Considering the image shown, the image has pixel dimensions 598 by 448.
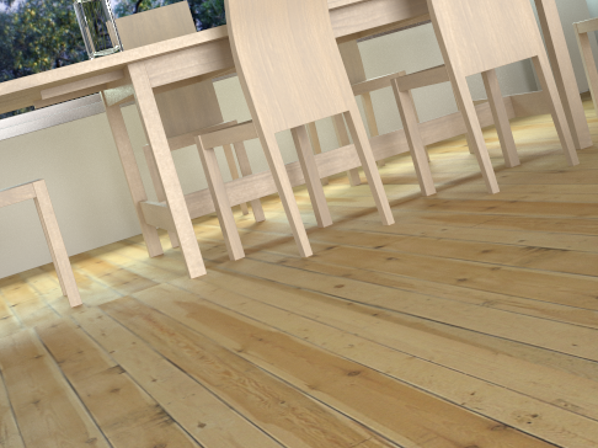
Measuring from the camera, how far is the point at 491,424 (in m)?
1.49

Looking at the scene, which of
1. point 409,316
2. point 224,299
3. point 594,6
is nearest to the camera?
point 409,316

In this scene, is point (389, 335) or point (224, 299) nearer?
point (389, 335)

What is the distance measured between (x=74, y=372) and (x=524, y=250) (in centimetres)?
110

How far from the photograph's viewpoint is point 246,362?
225cm

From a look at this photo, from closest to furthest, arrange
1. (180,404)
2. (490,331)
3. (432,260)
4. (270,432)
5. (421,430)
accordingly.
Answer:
(421,430) < (270,432) < (490,331) < (180,404) < (432,260)

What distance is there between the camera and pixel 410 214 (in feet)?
11.7

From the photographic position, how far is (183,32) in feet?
16.2

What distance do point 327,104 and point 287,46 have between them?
22 centimetres

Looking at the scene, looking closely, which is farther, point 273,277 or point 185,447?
point 273,277

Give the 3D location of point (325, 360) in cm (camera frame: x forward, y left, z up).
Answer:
(208, -5, -26)

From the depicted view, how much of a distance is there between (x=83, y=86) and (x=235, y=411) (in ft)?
6.52

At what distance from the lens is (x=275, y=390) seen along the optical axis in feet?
6.48

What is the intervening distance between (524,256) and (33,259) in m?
3.47

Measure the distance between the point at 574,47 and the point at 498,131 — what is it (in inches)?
82.5

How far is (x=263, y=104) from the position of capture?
3326 mm

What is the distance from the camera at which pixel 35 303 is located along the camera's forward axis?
4.10 m

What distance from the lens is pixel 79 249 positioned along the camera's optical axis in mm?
5487

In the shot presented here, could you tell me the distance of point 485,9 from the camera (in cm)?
353

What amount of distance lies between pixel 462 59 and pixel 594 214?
0.97m

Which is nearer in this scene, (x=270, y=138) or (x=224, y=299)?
(x=224, y=299)

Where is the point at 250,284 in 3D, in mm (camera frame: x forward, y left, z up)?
(3140, 137, -173)

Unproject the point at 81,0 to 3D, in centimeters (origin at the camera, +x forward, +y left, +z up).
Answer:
(385, 76, 79)
